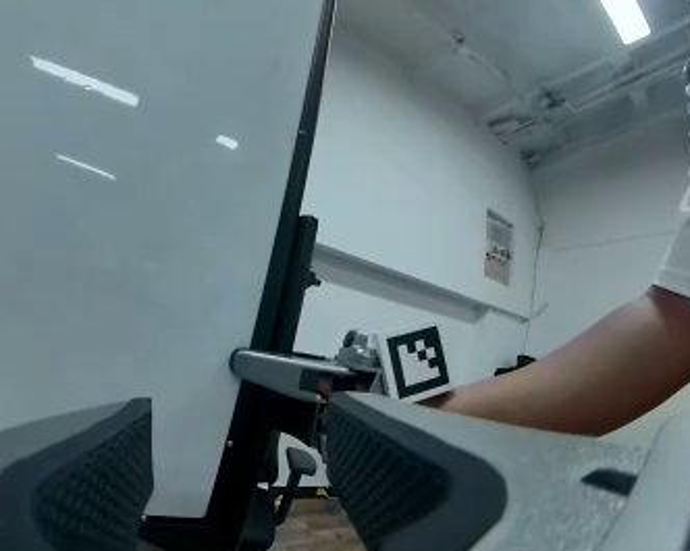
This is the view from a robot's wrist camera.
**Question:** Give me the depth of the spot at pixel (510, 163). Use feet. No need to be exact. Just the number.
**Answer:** 10

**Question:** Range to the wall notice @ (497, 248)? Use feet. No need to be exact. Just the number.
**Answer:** 9

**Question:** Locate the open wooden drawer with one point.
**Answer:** Not in view

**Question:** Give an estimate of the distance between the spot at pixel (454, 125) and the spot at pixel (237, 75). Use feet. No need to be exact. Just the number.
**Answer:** 9

